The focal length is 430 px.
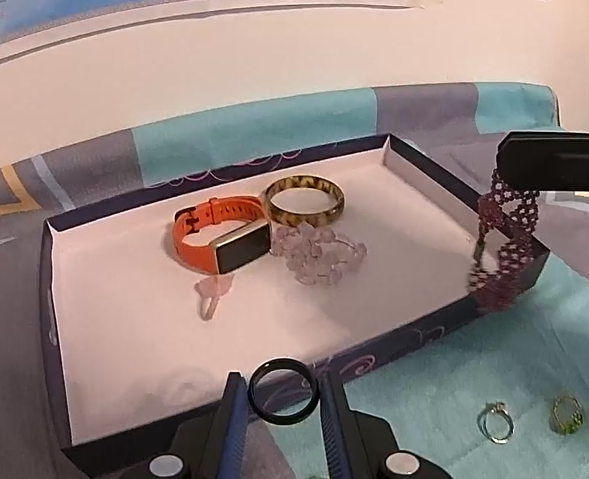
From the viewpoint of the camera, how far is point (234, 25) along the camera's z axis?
0.350 metres

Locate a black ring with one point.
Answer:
(284, 399)

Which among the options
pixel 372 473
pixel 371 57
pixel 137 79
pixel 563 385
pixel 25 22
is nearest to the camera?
pixel 372 473

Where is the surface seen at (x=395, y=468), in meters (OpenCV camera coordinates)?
(0.020, 0.044, 0.071)

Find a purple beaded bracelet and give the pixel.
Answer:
(502,253)

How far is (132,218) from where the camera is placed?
298mm

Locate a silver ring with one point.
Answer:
(495, 424)

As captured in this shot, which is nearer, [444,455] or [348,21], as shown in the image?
[444,455]

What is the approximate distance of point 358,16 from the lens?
0.396 meters

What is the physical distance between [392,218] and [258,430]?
193mm

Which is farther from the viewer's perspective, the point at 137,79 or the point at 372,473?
the point at 137,79

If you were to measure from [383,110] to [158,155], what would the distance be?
0.246 metres

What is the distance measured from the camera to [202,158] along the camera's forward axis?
382 mm

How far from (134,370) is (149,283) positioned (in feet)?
0.219

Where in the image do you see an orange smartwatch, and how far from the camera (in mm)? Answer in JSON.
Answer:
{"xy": [219, 240], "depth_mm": 252}

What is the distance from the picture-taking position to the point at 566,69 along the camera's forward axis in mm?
592

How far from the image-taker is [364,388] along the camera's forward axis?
0.663 feet

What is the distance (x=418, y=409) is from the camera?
193 millimetres

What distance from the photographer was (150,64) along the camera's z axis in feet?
1.098

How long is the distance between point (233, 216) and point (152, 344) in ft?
0.401

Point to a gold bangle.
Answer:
(303, 199)

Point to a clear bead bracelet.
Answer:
(320, 251)

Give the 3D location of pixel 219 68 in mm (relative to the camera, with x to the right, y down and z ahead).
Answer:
(-67, -159, 367)
